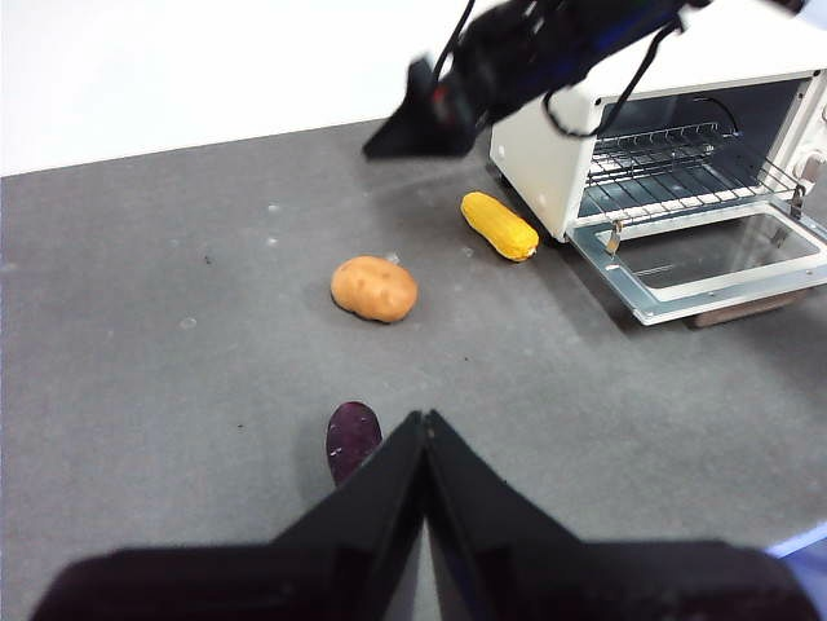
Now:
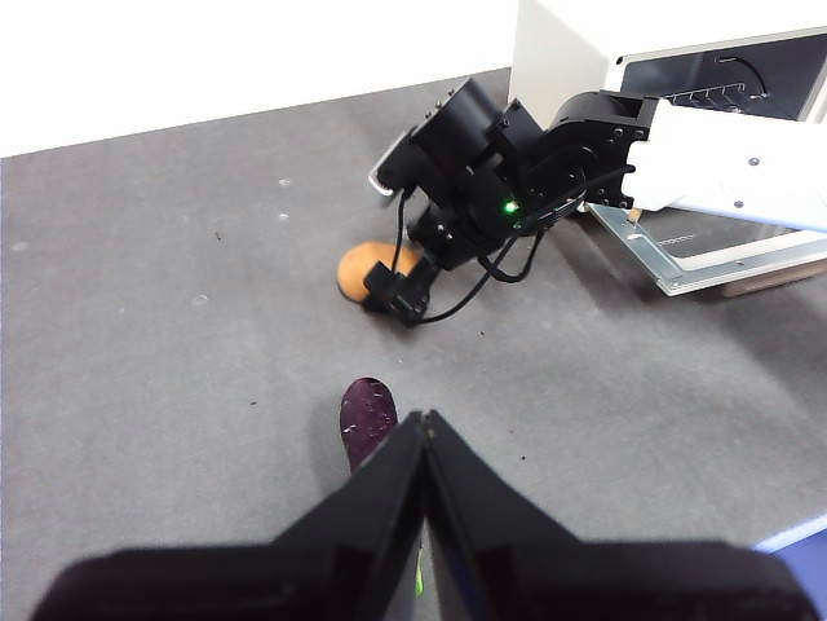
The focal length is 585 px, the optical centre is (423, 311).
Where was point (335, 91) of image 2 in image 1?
[325, 119]
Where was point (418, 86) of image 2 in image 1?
hidden
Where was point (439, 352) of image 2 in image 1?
[425, 377]
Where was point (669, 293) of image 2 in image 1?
[645, 322]
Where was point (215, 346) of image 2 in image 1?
[203, 368]
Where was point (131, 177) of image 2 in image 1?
[121, 200]
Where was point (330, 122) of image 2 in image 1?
[319, 149]
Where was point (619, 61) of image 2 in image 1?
[598, 102]
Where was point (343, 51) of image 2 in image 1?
[333, 81]
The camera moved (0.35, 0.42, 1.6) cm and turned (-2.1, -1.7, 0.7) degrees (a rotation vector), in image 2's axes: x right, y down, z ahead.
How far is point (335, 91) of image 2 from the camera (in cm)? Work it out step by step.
In image 1: (325, 119)
Lens distortion: small
Without the rotation = (325, 119) rotated by (2.1, 1.7, -0.7) degrees = (339, 97)
Disparity in y = 97 - 91 = 6 px, too small to triangulate
Depth ~ 87.2 cm
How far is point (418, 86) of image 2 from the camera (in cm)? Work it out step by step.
In image 1: hidden, so can't triangulate
Depth ~ 89.9 cm
